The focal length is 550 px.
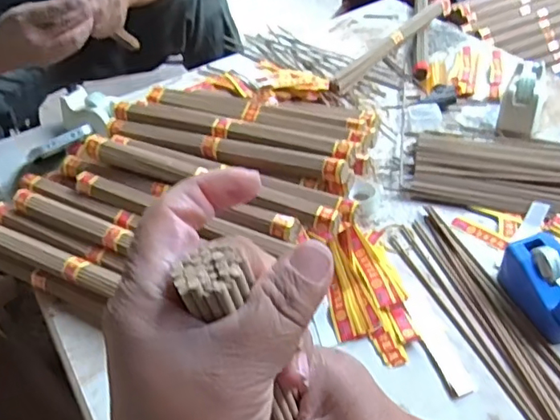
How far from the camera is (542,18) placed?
1.150m

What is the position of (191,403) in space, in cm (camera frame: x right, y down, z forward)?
(-2.7, 5.9, 16.6)

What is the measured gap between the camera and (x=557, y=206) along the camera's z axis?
2.015ft

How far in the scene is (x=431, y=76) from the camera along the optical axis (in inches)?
33.73

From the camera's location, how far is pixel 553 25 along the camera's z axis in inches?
45.58

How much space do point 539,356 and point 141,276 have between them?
433 millimetres

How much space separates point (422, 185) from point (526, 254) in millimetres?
181

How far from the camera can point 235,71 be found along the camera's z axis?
2.990 ft

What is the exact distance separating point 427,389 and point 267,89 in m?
0.499

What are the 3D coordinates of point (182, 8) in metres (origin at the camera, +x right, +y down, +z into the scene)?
(-0.187, -0.392, 1.113)

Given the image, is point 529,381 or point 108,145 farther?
point 108,145

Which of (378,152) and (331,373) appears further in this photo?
(378,152)

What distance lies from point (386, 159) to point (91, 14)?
466 mm

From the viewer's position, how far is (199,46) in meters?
1.177

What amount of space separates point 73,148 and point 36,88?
1.623 feet

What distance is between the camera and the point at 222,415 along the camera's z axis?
166mm

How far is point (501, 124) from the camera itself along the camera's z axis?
0.745 meters

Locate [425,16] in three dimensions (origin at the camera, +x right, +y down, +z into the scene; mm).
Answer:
(250, -331, 946)

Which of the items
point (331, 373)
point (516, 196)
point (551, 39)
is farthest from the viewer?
point (551, 39)

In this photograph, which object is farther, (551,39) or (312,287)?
(551,39)

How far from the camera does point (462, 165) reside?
2.258 feet

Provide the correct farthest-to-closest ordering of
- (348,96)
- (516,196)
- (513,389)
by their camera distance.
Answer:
1. (348,96)
2. (516,196)
3. (513,389)

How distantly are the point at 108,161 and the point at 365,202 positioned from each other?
0.312 meters
